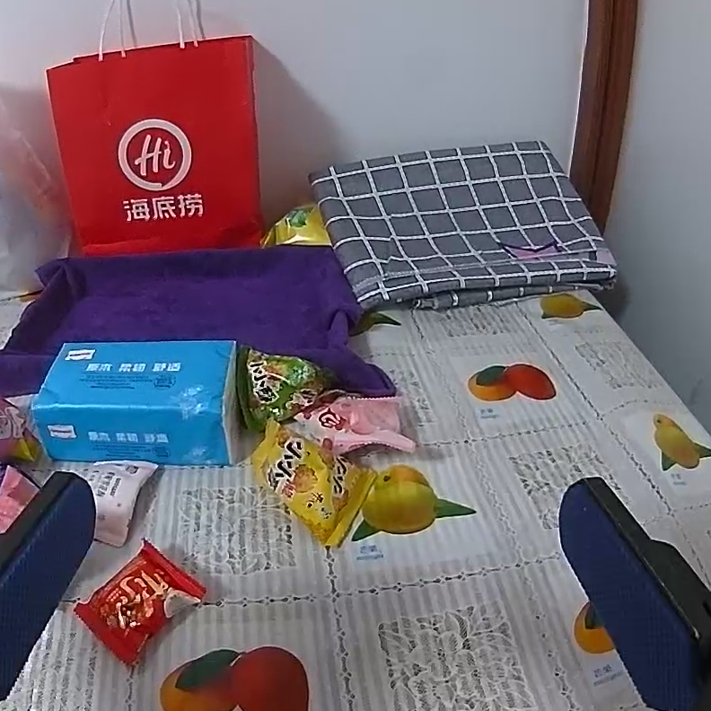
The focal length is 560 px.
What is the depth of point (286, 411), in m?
0.43
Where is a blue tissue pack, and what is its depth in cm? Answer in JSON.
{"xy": [109, 400], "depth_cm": 37.6}
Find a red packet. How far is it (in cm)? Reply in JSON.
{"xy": [139, 599], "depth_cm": 27.8}
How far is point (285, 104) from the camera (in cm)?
66.0
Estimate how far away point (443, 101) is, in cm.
67.8
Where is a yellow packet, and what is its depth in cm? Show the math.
Position in the image: (324, 489)
Endpoints: (290, 510), (323, 448)
Span in pixels = sqrt((323 - 290)^2 + (510 - 448)^2) = 70 px
Physical span: about 4.6 cm
Depth = focal length * physical span / span in pixels = 560 * 4.6 / 70 = 36.8 cm
